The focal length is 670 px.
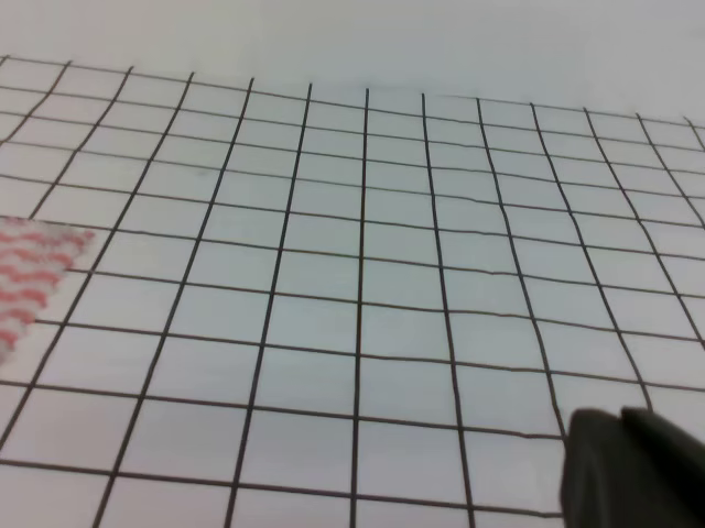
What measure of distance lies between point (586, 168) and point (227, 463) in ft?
1.307

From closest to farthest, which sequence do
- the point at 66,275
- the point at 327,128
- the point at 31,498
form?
the point at 31,498
the point at 66,275
the point at 327,128

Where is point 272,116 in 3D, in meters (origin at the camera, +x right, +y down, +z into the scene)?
(-0.053, -0.132, 0.528)

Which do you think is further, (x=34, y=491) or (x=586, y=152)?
(x=586, y=152)

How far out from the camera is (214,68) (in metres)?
0.569

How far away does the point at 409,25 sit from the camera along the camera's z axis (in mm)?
561

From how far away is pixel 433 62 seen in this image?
58.2cm

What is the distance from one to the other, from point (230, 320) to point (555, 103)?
1.377 feet

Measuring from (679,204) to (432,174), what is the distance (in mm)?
199

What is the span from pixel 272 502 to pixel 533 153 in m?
0.384

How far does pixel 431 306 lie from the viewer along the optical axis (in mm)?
386

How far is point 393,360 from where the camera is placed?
13.68 inches

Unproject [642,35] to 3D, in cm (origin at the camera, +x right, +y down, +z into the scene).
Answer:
(26.1, -21.4, 58.4)

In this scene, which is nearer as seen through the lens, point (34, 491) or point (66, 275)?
point (34, 491)

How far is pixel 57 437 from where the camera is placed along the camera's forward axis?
282 mm

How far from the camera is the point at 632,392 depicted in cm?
36.6

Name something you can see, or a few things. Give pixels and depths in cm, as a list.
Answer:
- towel [40, 276]: 35.6 cm

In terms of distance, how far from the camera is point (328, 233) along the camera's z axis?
42.0cm
